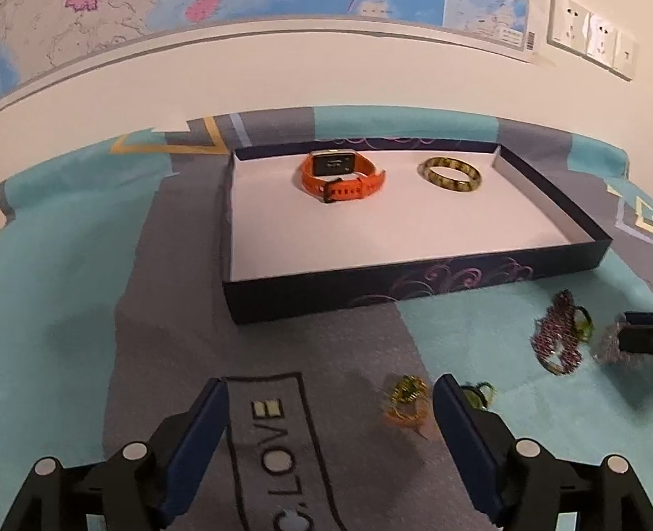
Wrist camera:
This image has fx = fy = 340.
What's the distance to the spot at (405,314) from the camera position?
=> 19.1 cm.
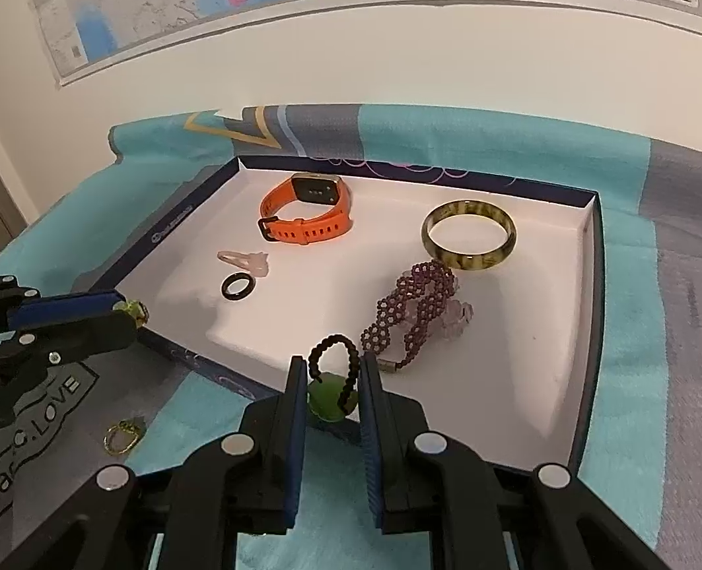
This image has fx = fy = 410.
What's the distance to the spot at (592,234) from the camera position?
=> 21.7 cm.
